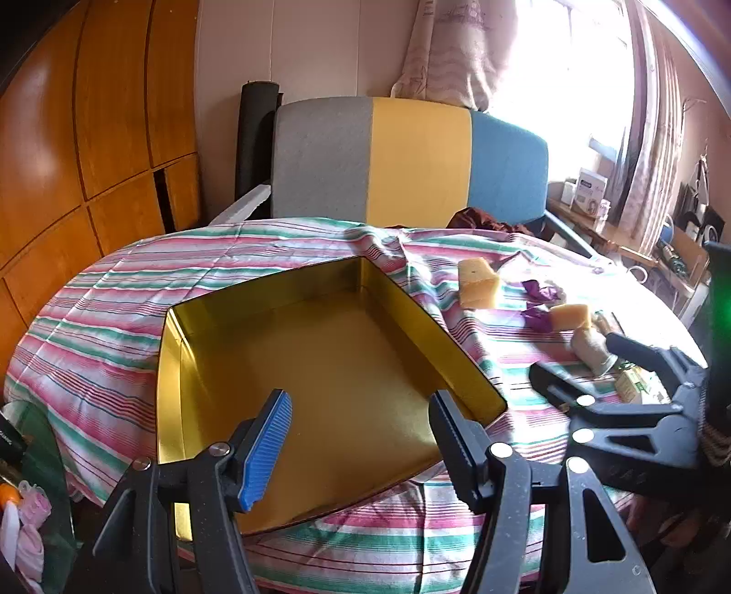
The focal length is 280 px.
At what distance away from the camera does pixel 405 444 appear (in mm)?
232

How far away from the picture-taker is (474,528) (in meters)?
0.164

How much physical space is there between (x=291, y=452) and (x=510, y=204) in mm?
1127

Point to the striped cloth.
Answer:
(92, 320)

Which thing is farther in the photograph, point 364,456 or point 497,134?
point 497,134

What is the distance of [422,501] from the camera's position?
0.187 metres

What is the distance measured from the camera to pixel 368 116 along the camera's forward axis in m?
0.838

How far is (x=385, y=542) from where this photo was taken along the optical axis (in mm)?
161

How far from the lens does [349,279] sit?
393 millimetres

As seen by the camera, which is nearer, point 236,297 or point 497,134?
point 236,297

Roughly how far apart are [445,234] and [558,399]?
21.91 inches

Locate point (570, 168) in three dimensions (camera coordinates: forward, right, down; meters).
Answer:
(1.053, 1.169, -0.832)

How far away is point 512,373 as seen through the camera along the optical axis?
0.958 ft

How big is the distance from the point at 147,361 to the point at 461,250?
1.814 ft

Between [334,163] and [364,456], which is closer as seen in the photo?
[364,456]

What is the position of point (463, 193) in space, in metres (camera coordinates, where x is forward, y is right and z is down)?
(0.934, 0.393, -0.473)

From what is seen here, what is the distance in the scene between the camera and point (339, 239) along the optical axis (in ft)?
1.764

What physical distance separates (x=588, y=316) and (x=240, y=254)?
58.7cm
